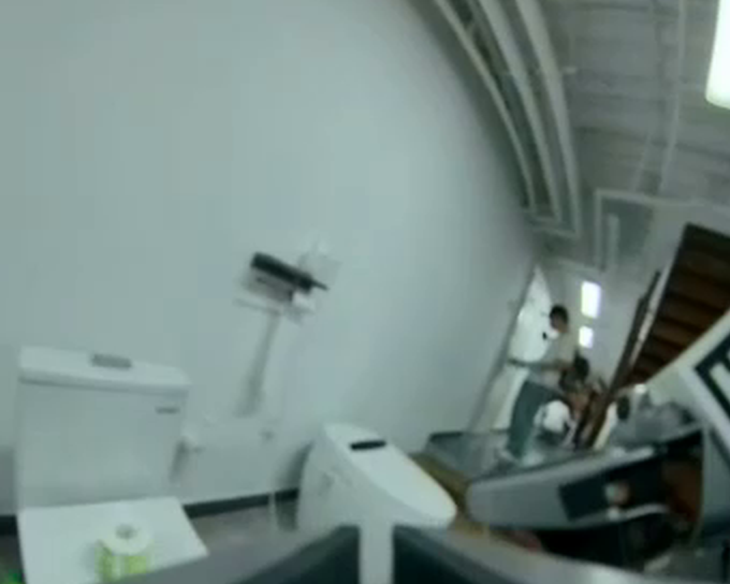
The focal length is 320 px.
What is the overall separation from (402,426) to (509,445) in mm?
1663

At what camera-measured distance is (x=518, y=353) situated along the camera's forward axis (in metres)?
3.600

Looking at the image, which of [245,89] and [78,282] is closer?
[78,282]

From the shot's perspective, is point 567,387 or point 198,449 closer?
point 198,449

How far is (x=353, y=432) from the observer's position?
140.5 centimetres

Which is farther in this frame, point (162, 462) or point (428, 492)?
point (428, 492)

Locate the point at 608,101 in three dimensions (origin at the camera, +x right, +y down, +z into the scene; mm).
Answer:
(1585, -1362, 1802)

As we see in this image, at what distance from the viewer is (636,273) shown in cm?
302.4

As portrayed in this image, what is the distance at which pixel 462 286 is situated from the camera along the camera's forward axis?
2.285m

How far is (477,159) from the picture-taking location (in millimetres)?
2066

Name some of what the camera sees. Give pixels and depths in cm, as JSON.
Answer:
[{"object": "holder", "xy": [286, 273], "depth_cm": 115.3}, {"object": "roll", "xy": [125, 548], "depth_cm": 35.2}]

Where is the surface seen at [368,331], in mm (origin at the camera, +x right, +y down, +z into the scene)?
(16, 200, 1640)

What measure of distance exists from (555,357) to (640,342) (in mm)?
1124

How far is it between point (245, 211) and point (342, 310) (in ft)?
2.026

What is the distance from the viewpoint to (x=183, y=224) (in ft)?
3.047

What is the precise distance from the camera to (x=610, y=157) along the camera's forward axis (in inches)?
86.06

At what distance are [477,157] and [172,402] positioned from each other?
2151mm

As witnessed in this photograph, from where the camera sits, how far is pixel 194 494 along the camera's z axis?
3.438 feet
